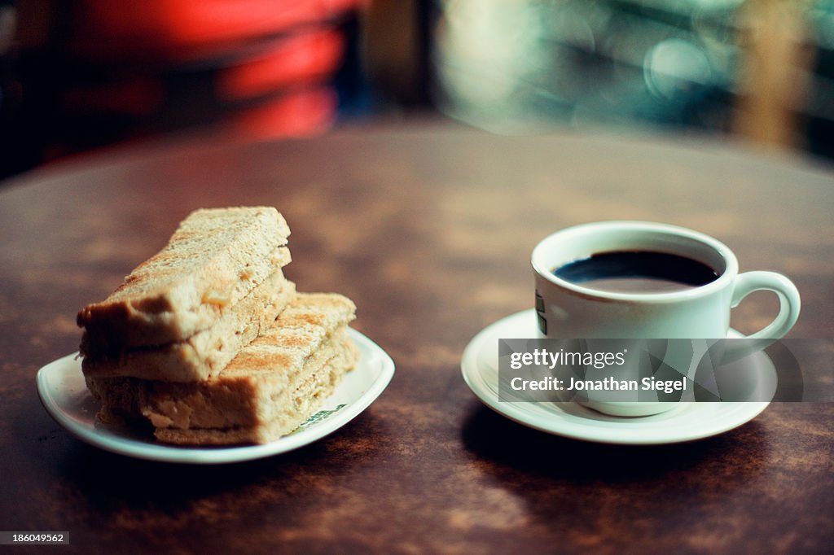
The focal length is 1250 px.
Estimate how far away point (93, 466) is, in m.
0.512
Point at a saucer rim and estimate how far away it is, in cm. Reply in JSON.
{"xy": [600, 423], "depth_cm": 51.6}
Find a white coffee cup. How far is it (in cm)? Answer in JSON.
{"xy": [641, 306], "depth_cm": 50.6}
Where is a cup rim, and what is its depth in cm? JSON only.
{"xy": [637, 227], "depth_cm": 57.5}
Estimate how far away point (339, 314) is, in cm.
55.7
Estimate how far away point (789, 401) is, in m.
0.555
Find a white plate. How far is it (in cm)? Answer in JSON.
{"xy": [130, 444], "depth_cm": 49.1}
